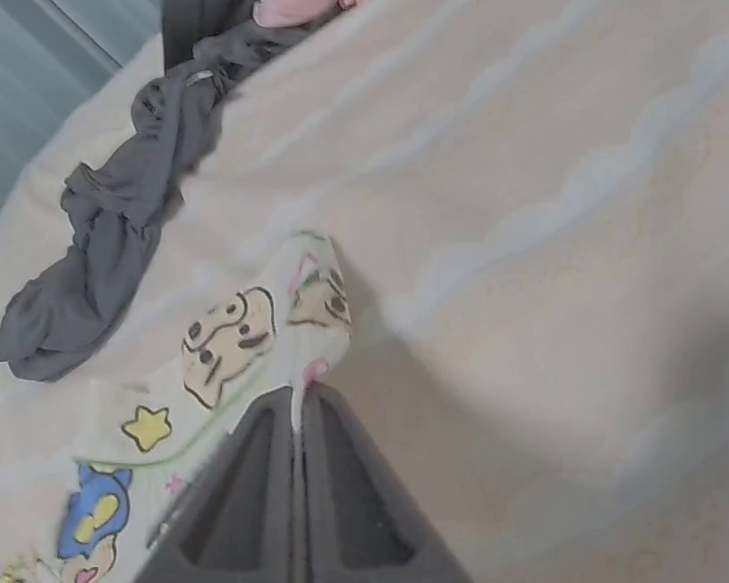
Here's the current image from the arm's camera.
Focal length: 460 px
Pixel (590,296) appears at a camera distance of 0.121 metres.
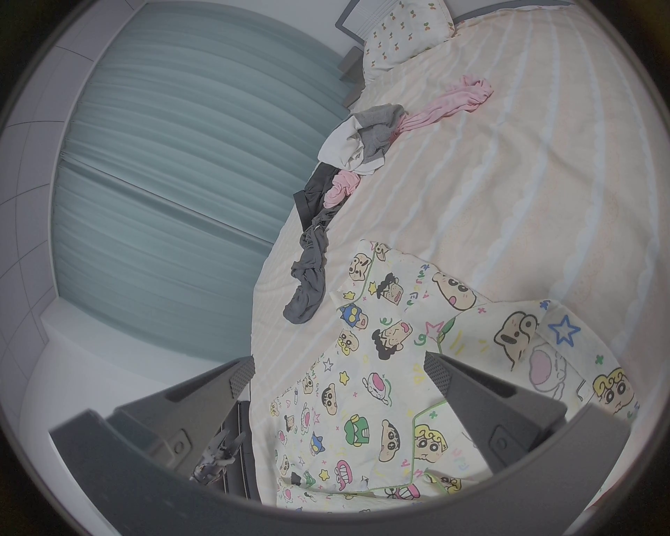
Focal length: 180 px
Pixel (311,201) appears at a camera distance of 0.521 metres.
